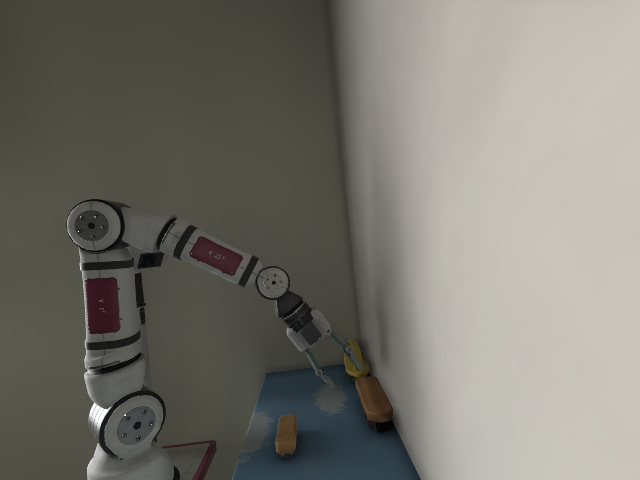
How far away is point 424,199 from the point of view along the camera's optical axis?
35.1 centimetres

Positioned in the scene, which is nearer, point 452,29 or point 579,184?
point 579,184

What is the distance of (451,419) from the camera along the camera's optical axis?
0.34m

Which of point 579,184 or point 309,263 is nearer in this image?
point 579,184

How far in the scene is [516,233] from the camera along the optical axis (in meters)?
0.20

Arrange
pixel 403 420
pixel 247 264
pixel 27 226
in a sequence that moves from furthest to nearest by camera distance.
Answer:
pixel 27 226 > pixel 247 264 > pixel 403 420

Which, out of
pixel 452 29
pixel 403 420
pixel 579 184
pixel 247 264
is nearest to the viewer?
pixel 579 184

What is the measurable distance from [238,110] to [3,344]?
0.99m

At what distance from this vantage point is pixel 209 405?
93.9cm

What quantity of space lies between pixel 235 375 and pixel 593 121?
1005mm

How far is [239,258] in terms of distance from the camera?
633mm

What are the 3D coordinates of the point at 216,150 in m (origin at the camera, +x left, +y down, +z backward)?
(0.319, -0.276, -0.953)

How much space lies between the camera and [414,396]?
1.530 feet

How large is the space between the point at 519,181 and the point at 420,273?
0.21 m

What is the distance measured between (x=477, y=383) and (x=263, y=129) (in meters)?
0.89

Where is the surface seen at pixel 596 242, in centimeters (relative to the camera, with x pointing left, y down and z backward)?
(-13.2, 0.1, -14.8)

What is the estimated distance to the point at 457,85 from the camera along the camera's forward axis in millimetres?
257

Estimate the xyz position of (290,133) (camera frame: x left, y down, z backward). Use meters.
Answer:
(0.092, -0.332, -0.963)

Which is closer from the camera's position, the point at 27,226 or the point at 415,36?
the point at 415,36

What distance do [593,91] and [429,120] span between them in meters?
0.18

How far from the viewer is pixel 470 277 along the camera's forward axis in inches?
10.54

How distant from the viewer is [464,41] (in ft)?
0.79

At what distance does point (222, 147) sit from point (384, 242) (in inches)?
25.47
